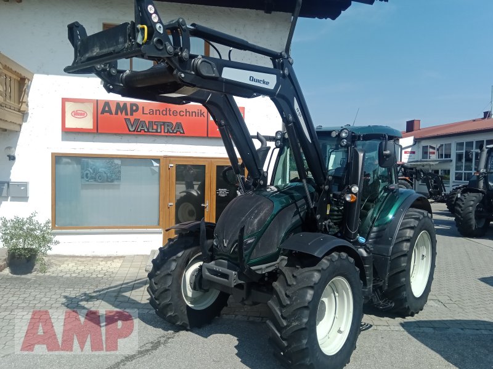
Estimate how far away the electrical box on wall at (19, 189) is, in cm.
785.5
